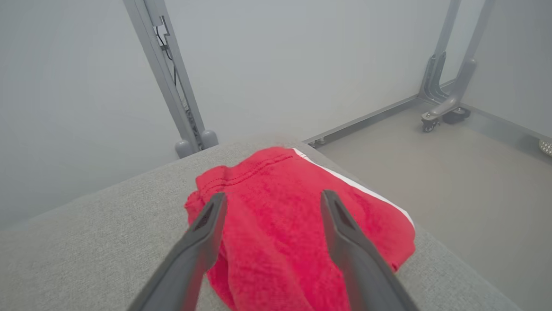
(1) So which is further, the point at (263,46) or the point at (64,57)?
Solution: point at (263,46)
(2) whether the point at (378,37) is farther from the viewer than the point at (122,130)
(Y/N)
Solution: Y
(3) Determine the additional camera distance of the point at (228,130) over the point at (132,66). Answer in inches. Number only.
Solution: 6.8
